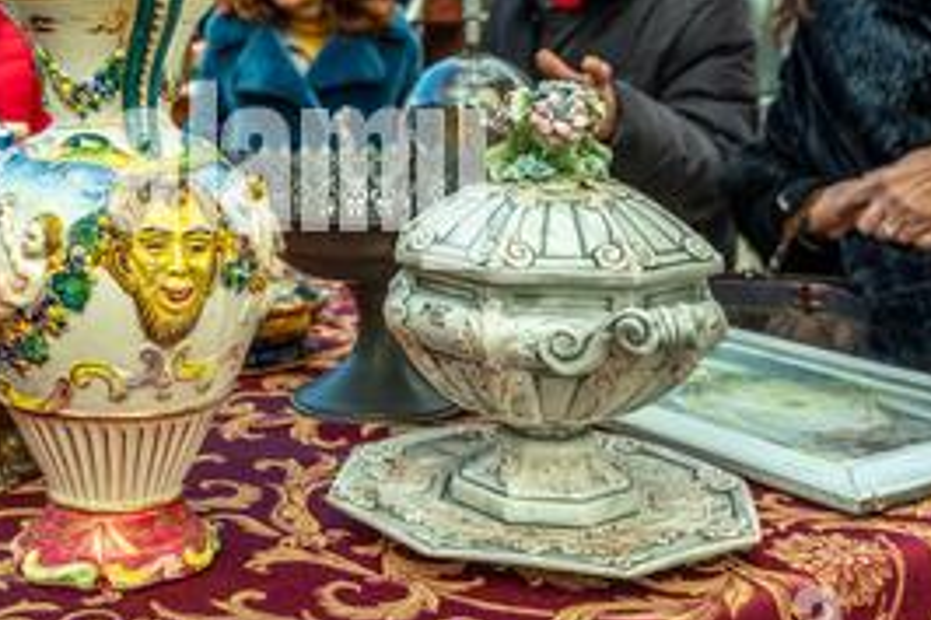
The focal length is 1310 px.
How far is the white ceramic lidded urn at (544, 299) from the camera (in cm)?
91.2
